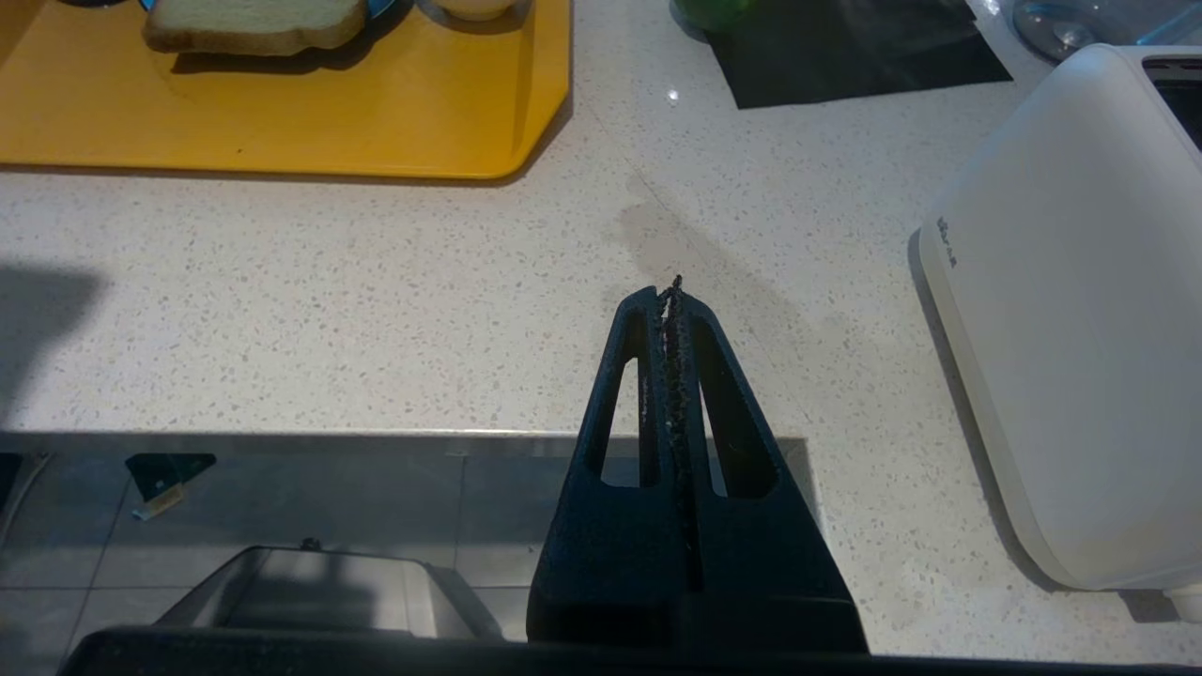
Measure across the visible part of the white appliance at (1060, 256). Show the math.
Real size ~ 24.5 cm
Endpoints: (1060, 65), (1060, 582)
Apparent size = 582 - 65 = 517 px
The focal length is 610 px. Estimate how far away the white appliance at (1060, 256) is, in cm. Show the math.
Depth = focal length * real size / apparent size = 610 * 24.5 / 517 = 28.9 cm
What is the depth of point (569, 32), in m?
0.45
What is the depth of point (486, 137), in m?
0.43
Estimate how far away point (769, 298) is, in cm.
38.5
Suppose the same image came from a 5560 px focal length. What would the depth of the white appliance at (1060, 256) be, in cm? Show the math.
Depth = focal length * real size / apparent size = 5560 * 24.5 / 517 = 263.5 cm
